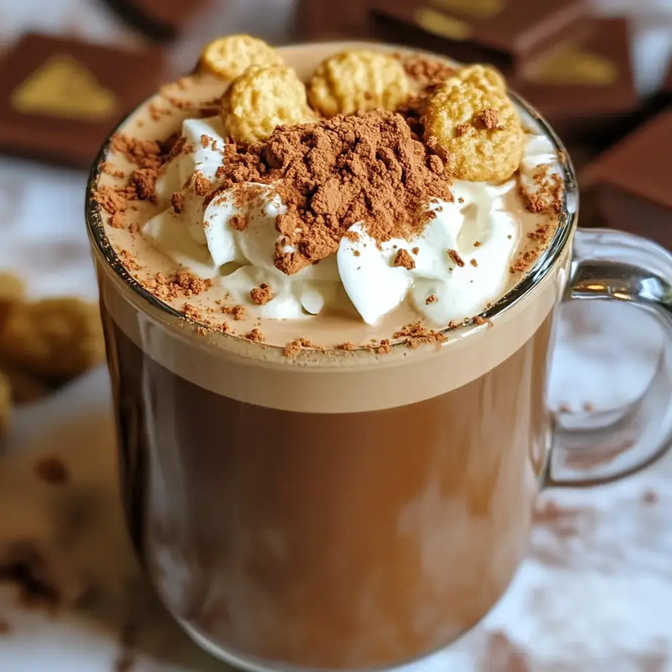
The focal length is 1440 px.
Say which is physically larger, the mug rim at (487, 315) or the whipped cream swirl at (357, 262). It'd be the mug rim.
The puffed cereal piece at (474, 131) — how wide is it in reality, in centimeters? It measures about 1.5 cm.
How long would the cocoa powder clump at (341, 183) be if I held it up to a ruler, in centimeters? I'd say 3.7 cm.
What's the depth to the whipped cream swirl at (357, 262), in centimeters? Roughly 23.0 cm.
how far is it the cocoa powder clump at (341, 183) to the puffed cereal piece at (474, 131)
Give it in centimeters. Around 2.6 cm, point to point.
